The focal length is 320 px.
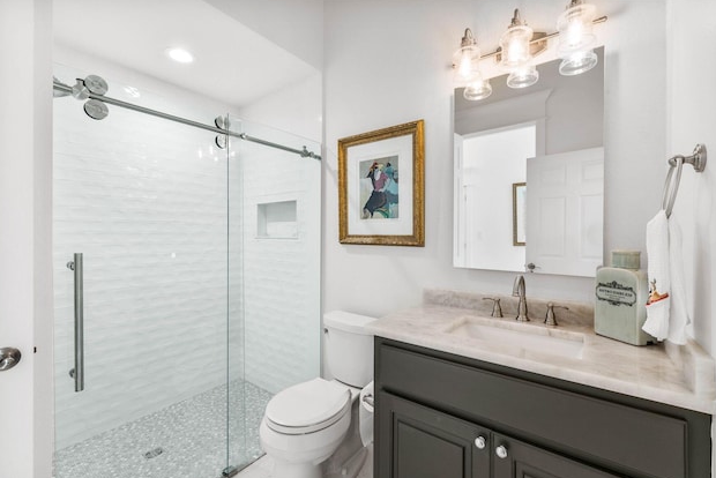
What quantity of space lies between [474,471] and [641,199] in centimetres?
112

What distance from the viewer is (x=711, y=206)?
28.1 inches

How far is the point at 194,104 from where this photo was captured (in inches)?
93.0

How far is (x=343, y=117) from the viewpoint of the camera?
6.65 ft

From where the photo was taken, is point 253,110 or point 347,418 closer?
point 347,418

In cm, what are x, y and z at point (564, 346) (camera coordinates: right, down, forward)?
(75, 39, 116)

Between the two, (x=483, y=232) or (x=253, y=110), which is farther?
(x=253, y=110)

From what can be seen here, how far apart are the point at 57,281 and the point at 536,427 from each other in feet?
6.57

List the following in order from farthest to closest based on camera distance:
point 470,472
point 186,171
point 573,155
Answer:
1. point 186,171
2. point 573,155
3. point 470,472

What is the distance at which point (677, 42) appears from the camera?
3.30 feet

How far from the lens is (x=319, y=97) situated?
214 cm

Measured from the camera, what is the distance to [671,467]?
0.72 meters

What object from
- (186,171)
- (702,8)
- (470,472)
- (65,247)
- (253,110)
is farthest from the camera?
(253,110)

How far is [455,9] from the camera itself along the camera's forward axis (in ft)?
5.14

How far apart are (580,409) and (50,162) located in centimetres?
165

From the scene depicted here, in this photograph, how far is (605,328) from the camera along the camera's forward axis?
1104 mm

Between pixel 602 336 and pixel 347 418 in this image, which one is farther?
pixel 347 418

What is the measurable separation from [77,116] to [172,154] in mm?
490

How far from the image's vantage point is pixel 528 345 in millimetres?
1234

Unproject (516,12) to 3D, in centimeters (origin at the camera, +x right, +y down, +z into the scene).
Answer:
(64, -92, 130)

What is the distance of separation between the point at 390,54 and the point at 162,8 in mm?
1154

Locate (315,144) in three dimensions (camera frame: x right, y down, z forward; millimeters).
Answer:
(-280, -626, 2148)

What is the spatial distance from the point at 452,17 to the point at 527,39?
16.9 inches
